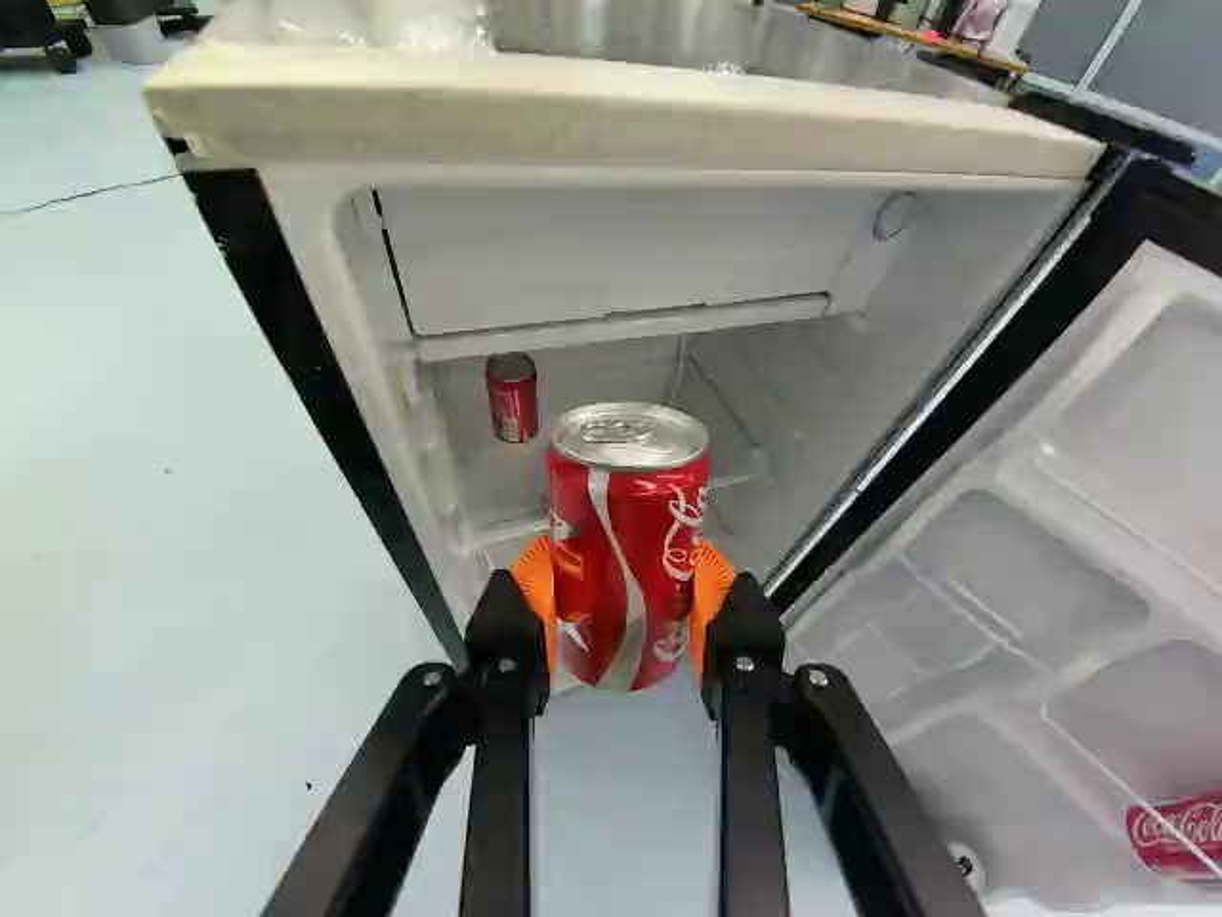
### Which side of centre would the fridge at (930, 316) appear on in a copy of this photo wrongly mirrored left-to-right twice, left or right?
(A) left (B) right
B

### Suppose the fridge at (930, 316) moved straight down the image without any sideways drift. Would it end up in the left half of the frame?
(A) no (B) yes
A

